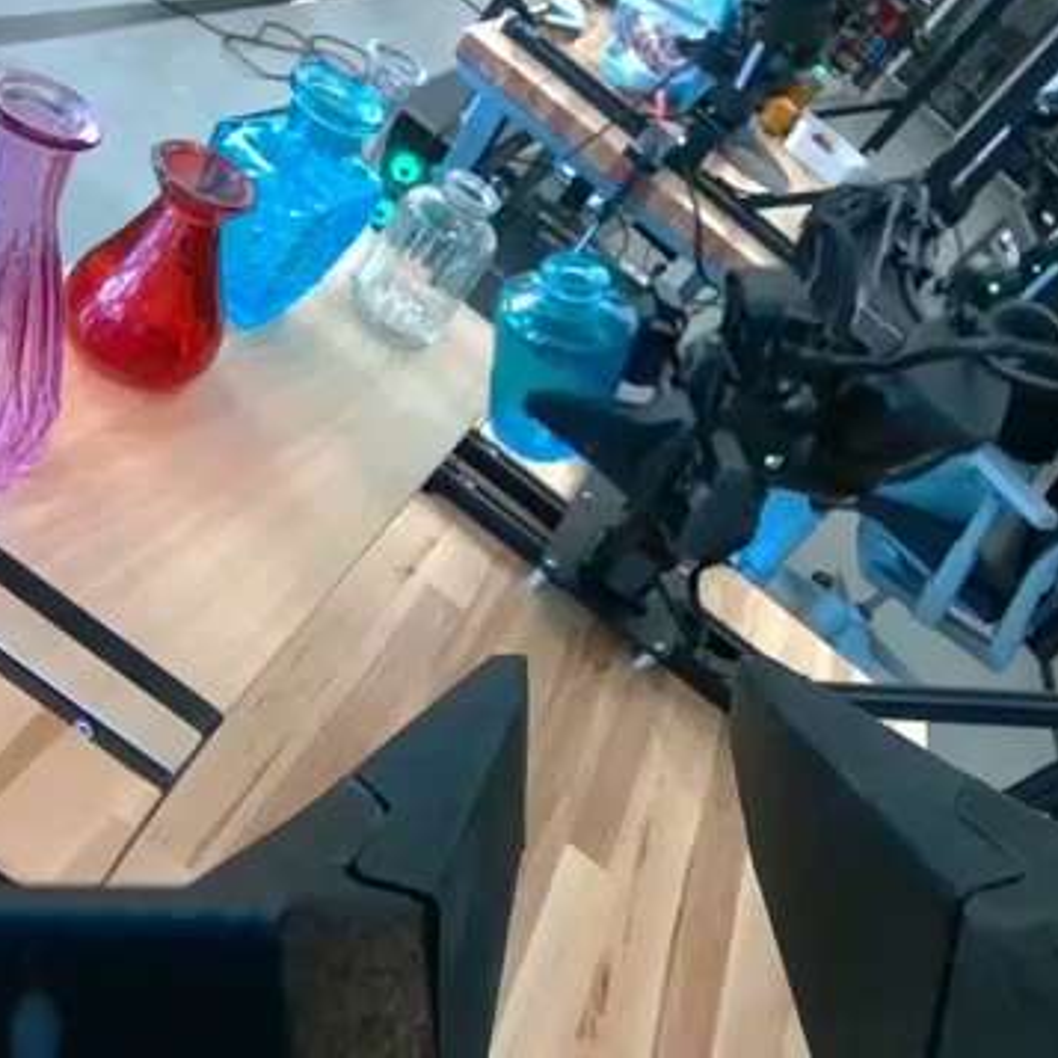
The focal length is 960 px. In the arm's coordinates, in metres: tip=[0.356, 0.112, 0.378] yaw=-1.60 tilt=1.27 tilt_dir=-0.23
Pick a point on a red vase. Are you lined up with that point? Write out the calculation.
Red vase: at (140, 288)
Going straight down, the gripper lands: below the image
Gap right in the image ≈ -0.107 m
Gap up in the image ≈ 0.306 m
Image right, in the arm's axes = (cos(yaw), sin(yaw)) = (cos(-1.60), sin(-1.60)) = (-0.029, -1.000)
Image up, in the arm's axes = (-sin(yaw), cos(yaw)) = (1.000, -0.029)
Move = gap right × image right + gap up × image up = -0.107 × (-0.029, -1.000) + 0.306 × (1.000, -0.029) = (0.309, 0.098) m
Goal = tip + move = (0.356, 0.112) + (0.309, 0.098) = (0.665, 0.210) m
Length of the move = √(0.309² + 0.098²) = 0.324 m
Lined up (within 0.02 m)? 0.324 ≥ 0.02, so no
